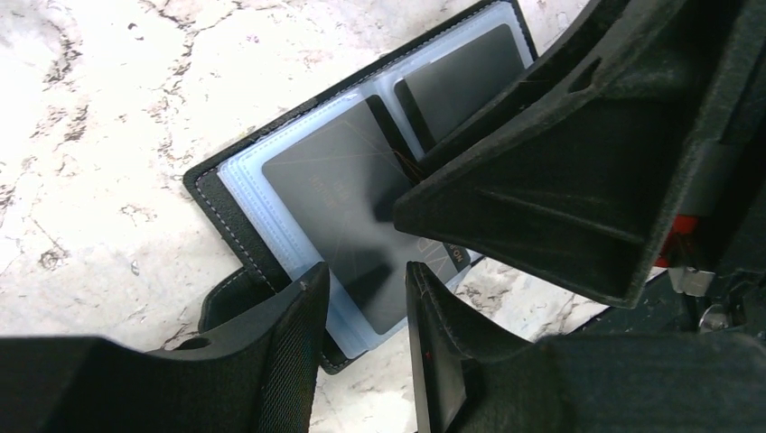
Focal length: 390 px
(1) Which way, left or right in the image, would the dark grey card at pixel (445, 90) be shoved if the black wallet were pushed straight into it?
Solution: right
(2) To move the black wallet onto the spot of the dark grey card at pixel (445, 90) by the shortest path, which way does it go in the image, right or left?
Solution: right
